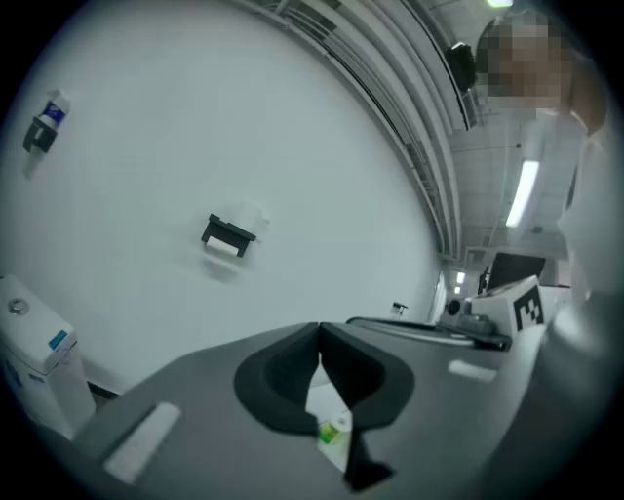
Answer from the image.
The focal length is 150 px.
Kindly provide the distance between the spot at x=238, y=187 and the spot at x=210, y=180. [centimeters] About 7.0cm, straight-line.
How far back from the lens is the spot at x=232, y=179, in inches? It's roughly 12.4in from the lens.
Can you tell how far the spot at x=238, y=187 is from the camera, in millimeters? Depth: 325mm.
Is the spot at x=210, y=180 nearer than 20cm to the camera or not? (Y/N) N
